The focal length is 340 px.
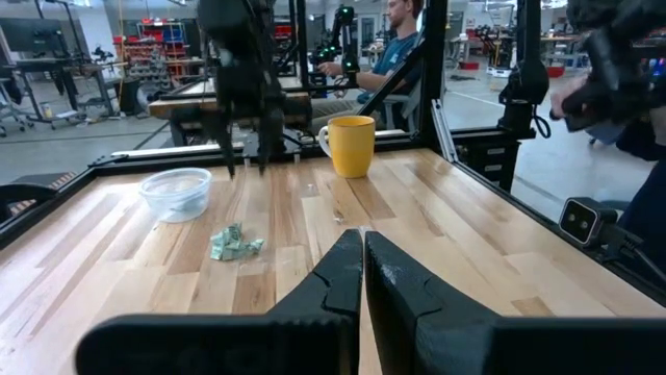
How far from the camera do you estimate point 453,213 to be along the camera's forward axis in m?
0.50

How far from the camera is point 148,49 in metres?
4.05

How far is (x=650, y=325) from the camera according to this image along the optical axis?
36 mm

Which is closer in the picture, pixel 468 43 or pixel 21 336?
pixel 21 336

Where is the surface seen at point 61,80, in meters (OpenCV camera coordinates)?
(-3.519, -1.415, 4.279)

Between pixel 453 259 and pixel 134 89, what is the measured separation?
482.8 cm

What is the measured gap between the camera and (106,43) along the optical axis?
13.450 feet

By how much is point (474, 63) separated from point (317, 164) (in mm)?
4348

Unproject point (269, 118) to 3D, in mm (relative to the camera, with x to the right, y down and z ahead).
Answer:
(-87, -94, 438)

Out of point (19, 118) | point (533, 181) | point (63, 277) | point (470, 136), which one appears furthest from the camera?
point (19, 118)

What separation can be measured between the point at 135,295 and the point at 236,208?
0.676 feet

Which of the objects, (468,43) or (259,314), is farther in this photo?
(468,43)

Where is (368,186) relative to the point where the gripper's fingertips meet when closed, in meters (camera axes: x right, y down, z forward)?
(0.048, -0.026, 0.486)

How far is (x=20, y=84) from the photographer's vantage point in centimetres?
425.9

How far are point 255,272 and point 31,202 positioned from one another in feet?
1.45

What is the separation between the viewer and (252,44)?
16.66 inches

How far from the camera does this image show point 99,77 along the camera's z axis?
166.49 inches

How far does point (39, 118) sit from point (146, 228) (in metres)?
5.31

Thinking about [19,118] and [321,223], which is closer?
[321,223]

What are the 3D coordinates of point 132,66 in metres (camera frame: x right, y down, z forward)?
(-2.493, -1.531, 4.096)

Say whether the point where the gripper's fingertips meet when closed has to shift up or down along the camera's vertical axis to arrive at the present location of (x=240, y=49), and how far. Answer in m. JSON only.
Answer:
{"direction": "up", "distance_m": 0.196}

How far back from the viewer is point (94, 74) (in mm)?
4263

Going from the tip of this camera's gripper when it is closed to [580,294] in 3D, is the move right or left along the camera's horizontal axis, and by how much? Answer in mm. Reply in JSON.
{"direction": "right", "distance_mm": 234}

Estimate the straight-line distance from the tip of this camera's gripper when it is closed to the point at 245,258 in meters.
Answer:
0.33

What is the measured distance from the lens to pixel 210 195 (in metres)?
0.59

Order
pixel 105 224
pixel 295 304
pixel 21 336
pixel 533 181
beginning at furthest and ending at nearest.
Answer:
1. pixel 533 181
2. pixel 105 224
3. pixel 21 336
4. pixel 295 304

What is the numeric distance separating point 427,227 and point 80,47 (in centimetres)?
517.2
